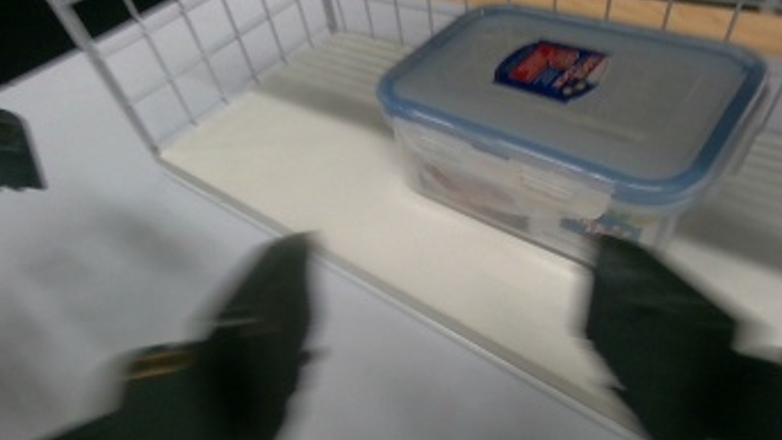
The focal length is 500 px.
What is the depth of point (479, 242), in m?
0.20
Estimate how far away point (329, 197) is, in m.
0.23
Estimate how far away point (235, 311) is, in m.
0.07
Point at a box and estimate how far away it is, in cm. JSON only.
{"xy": [573, 124], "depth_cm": 16.2}
